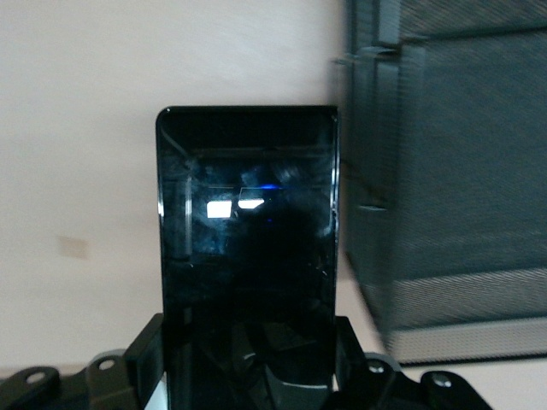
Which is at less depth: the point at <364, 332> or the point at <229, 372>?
The point at <229, 372>.

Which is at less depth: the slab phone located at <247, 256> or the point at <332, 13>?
The slab phone located at <247, 256>.

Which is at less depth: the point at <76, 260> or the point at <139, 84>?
The point at <139, 84>.

